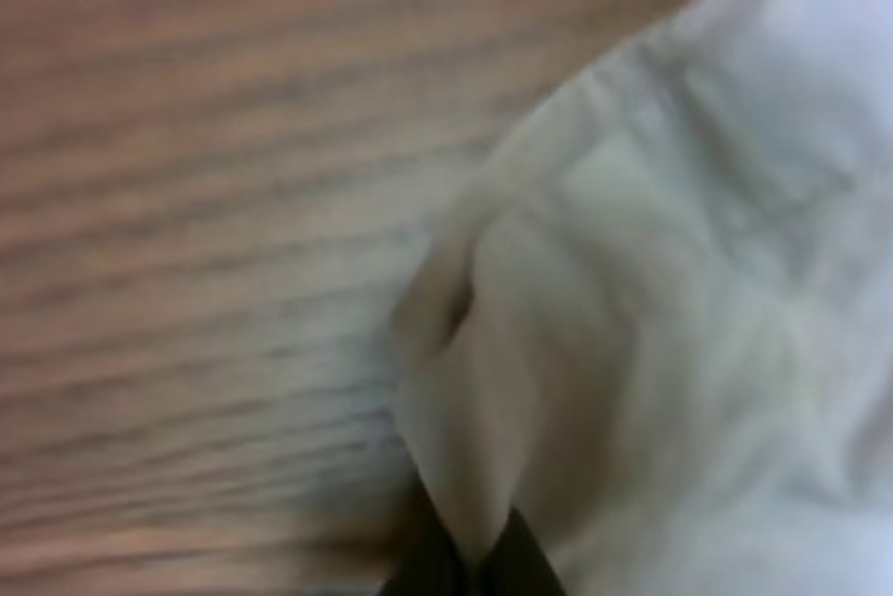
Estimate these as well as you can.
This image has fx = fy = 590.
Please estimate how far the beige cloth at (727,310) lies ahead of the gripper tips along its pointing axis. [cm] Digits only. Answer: 2.4
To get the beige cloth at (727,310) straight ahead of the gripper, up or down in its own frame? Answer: up
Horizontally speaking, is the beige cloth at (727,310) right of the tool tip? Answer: Yes.
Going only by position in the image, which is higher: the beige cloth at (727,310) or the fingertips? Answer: The beige cloth at (727,310).
